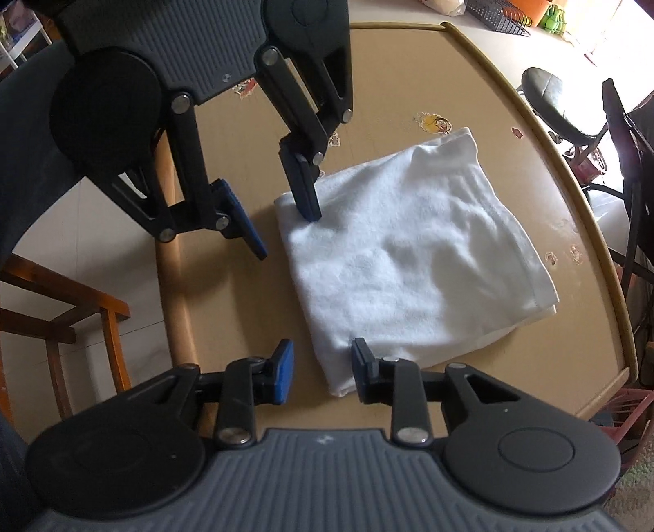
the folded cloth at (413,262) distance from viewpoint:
18 centimetres
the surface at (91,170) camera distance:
8 centimetres
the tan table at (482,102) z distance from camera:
25 centimetres
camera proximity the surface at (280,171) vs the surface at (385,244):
The surface at (385,244)
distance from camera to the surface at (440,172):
20 centimetres
